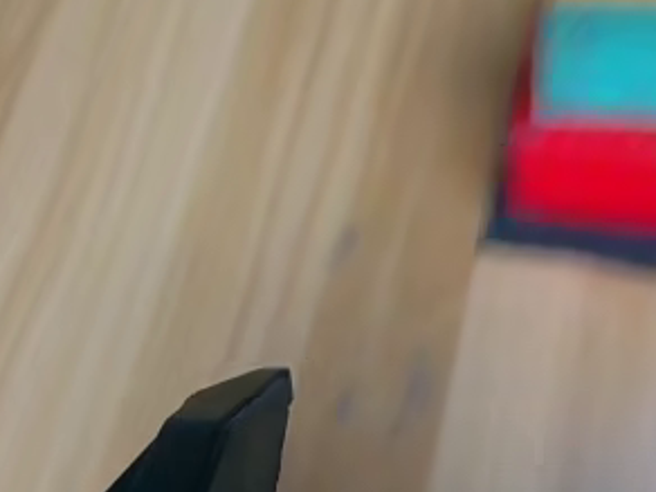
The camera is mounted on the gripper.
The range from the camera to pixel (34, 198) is 25.7 centimetres.
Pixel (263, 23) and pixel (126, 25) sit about 4.0 centimetres from each other.
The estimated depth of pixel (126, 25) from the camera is 27.5 centimetres.
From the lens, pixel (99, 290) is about 24.1 centimetres away.
